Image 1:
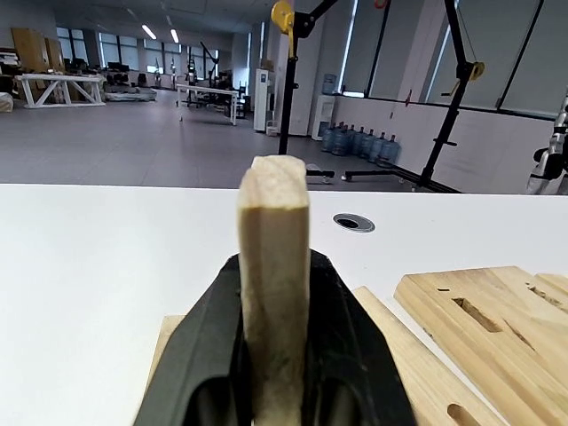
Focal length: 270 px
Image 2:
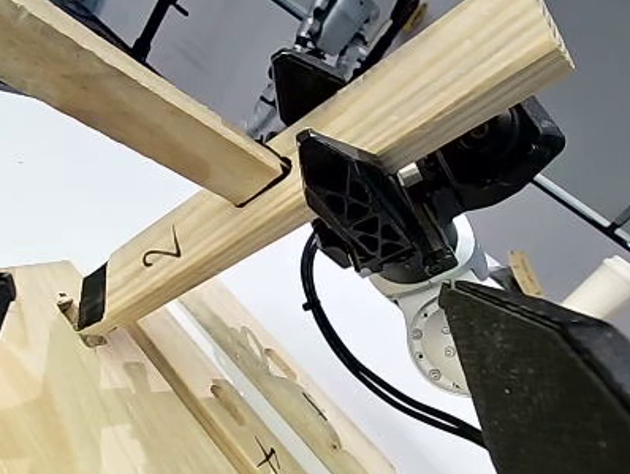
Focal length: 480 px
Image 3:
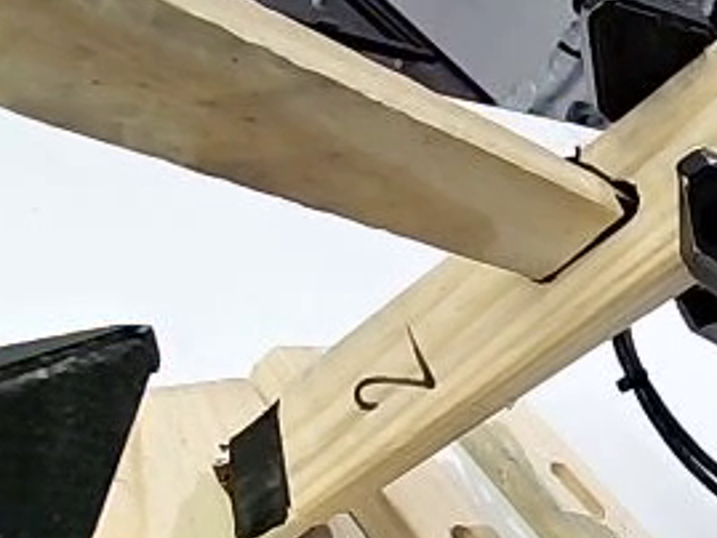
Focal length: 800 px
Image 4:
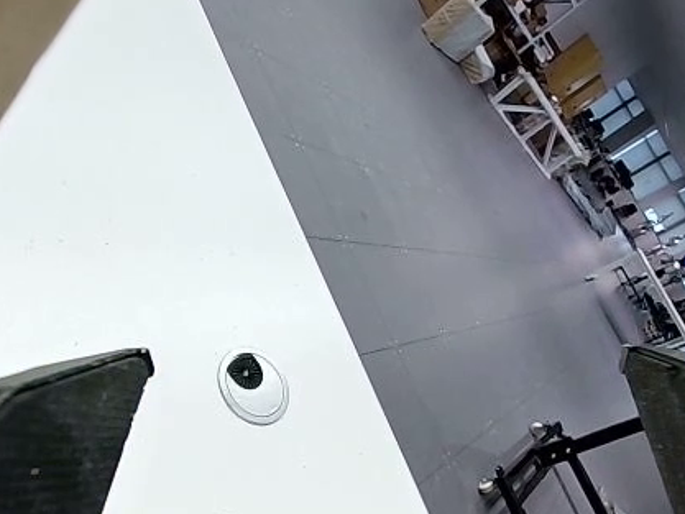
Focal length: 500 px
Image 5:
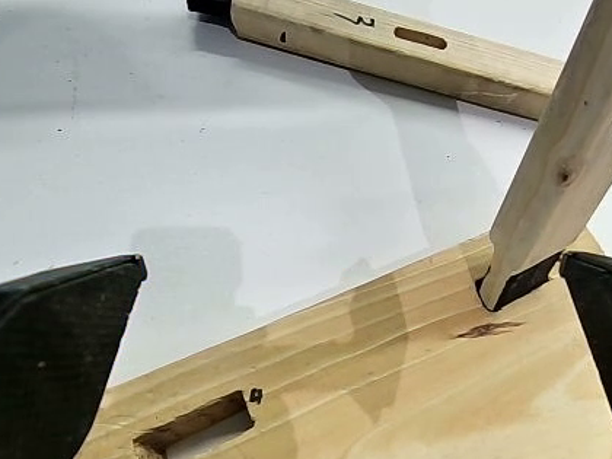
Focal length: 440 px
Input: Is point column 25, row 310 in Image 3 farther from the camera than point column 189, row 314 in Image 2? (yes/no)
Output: no
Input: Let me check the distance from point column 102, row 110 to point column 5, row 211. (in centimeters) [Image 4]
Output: roughly 12.5 centimeters
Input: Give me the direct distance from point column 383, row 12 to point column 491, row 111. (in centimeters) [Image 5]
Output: roughly 8.5 centimeters
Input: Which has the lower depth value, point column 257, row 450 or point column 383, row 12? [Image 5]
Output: point column 257, row 450
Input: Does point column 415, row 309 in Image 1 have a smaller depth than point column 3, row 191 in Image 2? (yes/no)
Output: yes
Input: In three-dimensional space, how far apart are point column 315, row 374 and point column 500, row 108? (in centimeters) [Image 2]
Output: roughly 29.2 centimeters
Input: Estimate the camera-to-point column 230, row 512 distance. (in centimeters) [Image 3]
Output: roughly 24.7 centimeters
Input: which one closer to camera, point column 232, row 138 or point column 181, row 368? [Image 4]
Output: point column 181, row 368
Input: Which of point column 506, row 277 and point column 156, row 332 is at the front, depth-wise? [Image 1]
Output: point column 156, row 332
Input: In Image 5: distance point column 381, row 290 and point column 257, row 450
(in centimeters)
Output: roughly 7.5 centimeters
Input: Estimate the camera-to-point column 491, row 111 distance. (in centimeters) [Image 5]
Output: roughly 25.6 centimeters
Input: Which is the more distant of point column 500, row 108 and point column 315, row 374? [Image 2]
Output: point column 315, row 374
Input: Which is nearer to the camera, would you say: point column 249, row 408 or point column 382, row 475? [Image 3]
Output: point column 382, row 475
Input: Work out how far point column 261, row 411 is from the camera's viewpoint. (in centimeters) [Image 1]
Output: roughly 6.2 centimeters
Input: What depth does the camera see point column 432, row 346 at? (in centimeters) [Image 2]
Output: roughly 33.8 centimeters
